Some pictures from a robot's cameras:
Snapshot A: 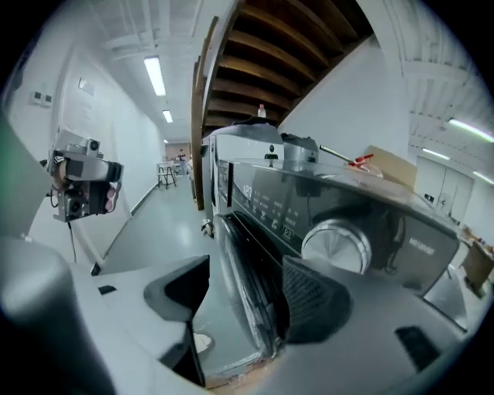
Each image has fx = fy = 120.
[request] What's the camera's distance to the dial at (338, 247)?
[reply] Around 81 millimetres
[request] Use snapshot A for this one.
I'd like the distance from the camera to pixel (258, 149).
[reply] Around 686 millimetres
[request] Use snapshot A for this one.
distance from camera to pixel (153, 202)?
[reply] Around 2180 millimetres
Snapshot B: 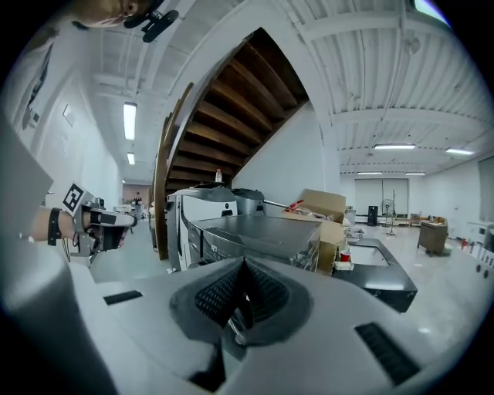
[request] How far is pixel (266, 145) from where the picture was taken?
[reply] Around 1811 millimetres
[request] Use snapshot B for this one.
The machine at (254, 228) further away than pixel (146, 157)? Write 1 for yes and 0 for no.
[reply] 0
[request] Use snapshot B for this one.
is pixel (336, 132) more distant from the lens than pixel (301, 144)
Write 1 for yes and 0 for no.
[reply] 1
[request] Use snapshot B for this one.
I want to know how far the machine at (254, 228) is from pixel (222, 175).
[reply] Around 1781 millimetres
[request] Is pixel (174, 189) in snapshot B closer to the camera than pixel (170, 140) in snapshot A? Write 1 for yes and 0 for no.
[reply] 1
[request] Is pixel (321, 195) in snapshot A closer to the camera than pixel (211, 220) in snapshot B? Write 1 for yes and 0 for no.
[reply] 1
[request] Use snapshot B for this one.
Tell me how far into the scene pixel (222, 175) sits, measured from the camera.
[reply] Around 2136 millimetres
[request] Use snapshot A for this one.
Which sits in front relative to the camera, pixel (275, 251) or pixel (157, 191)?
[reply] Pixel (275, 251)
